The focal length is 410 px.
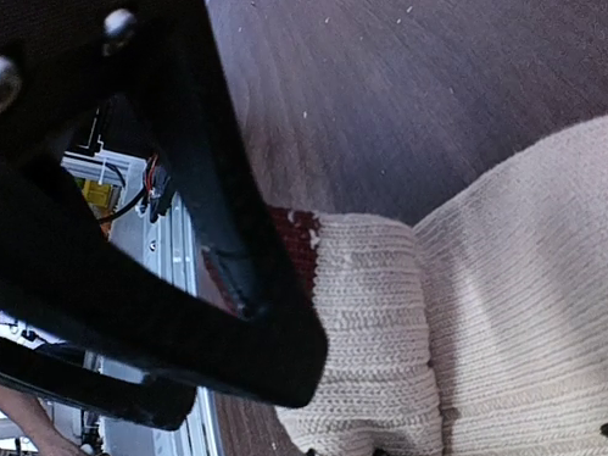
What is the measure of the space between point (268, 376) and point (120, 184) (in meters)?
0.67

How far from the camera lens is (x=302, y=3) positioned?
0.18 meters

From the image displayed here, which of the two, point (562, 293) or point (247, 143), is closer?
point (562, 293)

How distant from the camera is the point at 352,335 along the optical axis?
8.0cm

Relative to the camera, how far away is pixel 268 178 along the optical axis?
173 millimetres

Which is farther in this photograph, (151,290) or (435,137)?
(435,137)

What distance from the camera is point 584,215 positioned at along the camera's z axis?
2.40 inches

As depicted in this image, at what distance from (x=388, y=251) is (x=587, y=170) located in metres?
0.04

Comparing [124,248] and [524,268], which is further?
[124,248]

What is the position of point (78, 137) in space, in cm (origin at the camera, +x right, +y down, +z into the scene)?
(-21.3, -8.6, 34.5)

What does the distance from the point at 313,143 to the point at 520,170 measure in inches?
3.33

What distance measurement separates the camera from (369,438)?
0.07 metres

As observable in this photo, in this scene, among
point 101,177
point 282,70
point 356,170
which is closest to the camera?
point 356,170

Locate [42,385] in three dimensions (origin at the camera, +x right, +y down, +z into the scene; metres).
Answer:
(-0.057, 0.033, 0.073)

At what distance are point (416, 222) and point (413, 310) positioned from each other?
0.03m

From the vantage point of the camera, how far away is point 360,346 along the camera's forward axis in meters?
0.08

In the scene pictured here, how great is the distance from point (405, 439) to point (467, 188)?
56 mm

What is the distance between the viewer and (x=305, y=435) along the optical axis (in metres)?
0.08

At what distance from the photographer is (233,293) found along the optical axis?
0.07 m

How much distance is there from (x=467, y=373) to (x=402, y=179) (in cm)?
5.2

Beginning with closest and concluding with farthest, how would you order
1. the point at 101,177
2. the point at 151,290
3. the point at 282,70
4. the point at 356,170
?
the point at 151,290
the point at 356,170
the point at 282,70
the point at 101,177

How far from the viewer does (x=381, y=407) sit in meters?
0.07

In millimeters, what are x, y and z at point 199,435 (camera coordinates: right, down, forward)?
(-60, 113, 204)
